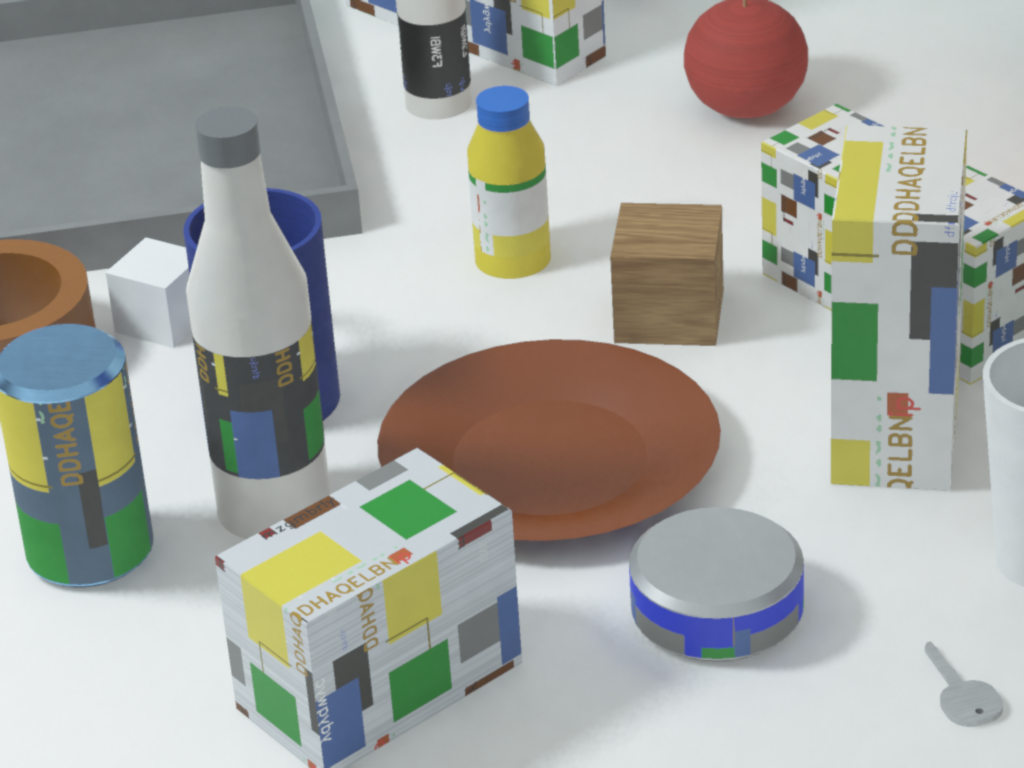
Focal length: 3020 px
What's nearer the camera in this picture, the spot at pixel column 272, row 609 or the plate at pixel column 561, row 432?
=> spot at pixel column 272, row 609
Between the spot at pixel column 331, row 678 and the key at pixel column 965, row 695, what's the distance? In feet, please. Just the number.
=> 1.0
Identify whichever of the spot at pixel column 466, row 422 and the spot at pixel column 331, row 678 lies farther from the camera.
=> spot at pixel column 466, row 422
